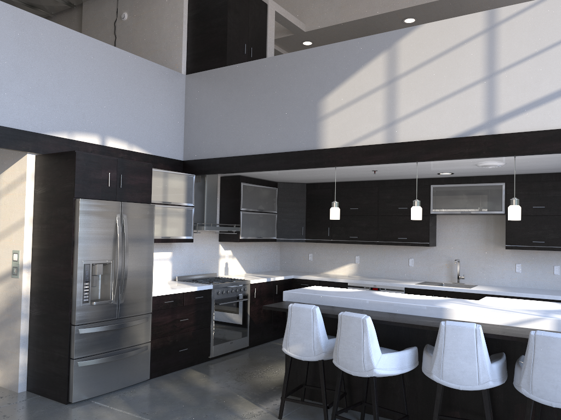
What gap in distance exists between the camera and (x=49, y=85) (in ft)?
15.2

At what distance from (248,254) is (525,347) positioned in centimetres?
449

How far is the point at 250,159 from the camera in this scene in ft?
18.2

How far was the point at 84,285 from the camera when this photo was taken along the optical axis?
13.8 feet

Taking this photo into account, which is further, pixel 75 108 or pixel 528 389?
pixel 75 108

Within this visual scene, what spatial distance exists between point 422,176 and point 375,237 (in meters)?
1.08

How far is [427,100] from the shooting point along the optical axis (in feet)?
14.8

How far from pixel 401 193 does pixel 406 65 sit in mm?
2364

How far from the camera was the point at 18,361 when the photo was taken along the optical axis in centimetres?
443

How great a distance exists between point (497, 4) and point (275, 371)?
18.0 ft

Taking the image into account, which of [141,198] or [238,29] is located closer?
[141,198]

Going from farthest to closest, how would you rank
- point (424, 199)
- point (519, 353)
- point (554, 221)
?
1. point (424, 199)
2. point (554, 221)
3. point (519, 353)

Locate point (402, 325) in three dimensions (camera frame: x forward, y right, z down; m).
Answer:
(3.56, 0.89, 0.79)

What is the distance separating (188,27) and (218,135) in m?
1.58

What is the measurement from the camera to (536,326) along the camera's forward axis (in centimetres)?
343

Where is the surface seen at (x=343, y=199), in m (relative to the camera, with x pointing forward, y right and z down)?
(7.12, 0.92, -0.26)

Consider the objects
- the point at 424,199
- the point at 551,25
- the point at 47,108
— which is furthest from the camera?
the point at 424,199

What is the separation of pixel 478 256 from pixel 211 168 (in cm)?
364

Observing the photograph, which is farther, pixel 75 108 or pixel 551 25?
pixel 75 108

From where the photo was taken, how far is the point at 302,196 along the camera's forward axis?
293 inches

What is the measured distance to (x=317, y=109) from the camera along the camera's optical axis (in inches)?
202

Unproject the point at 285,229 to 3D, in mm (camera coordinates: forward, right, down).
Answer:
(7384, 79, 182)

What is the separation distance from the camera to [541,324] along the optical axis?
3.42 metres
